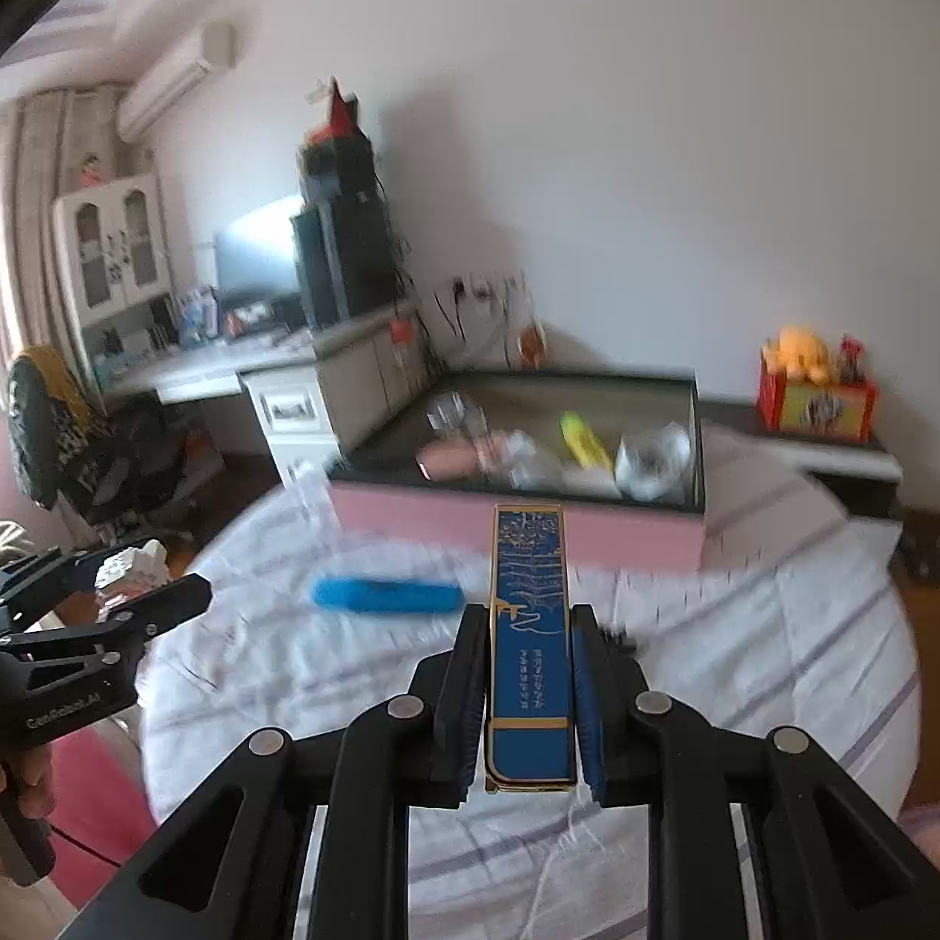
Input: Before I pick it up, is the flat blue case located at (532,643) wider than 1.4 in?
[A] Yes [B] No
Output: [B]
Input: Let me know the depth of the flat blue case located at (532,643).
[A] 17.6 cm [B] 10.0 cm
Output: [B]
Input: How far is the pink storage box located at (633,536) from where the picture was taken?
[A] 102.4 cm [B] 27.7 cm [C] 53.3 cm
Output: [B]
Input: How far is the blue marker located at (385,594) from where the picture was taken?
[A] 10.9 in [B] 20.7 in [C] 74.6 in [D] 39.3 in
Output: [A]
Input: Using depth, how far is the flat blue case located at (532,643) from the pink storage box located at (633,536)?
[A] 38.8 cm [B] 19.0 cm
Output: [B]
